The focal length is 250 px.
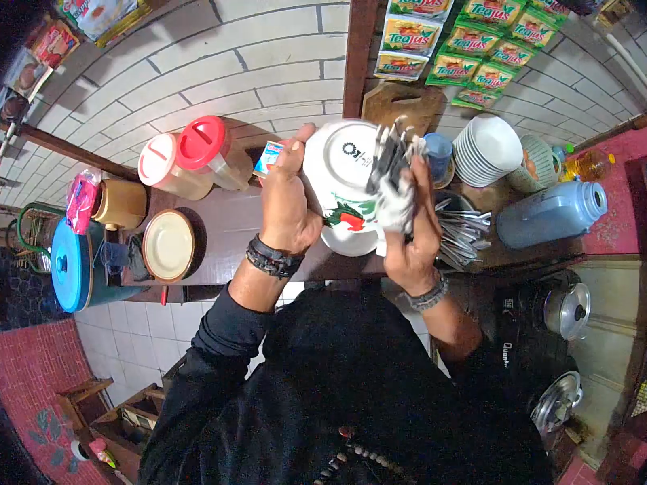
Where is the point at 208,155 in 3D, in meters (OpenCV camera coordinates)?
(-0.244, -0.183, 0.462)

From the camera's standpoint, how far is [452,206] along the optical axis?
1.842ft

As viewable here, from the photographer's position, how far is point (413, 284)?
0.311m

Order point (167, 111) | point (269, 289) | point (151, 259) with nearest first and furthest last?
point (269, 289) < point (167, 111) < point (151, 259)

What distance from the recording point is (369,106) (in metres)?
0.428

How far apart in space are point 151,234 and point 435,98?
83.4 centimetres

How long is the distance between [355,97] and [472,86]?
0.738ft

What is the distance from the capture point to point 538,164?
0.558 meters

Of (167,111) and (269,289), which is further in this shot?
(167,111)

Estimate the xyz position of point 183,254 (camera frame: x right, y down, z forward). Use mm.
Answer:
(-405, 32, 637)

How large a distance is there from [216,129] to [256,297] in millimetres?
367

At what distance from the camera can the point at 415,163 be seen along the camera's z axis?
257mm

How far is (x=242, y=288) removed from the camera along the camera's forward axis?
0.286m

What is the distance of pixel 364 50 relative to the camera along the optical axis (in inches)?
11.99

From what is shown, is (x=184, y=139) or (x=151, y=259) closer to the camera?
(x=184, y=139)

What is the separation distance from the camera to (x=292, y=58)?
0.327m

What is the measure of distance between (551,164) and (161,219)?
123.7cm

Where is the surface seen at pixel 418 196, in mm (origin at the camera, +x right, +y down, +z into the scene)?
(106, -53, 262)

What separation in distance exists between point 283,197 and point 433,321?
0.908 ft

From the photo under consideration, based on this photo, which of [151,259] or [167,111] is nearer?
[167,111]

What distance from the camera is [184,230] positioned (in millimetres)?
640

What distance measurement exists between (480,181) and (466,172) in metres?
0.046

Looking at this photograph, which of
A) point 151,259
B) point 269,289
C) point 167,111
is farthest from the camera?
point 151,259
